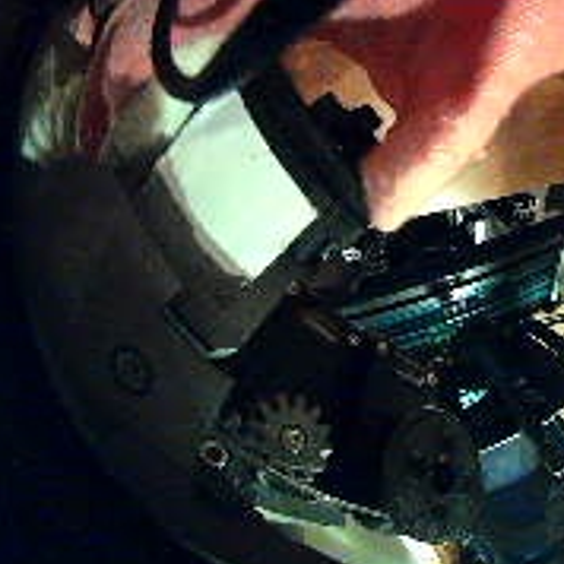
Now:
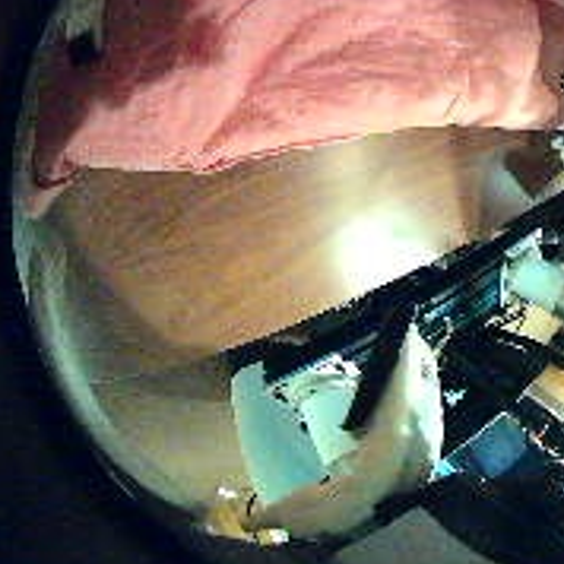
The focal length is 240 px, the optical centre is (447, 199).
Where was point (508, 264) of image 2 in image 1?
out of view
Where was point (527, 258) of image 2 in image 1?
out of view
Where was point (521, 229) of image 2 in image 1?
out of view
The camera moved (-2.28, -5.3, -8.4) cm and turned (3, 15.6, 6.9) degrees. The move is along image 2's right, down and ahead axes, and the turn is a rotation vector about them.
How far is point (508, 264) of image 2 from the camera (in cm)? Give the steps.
Match in image 1: out of view, so can't triangulate
Depth ~ 48.7 cm
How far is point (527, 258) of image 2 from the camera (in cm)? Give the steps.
Match in image 1: out of view, so can't triangulate
Depth ~ 49.7 cm
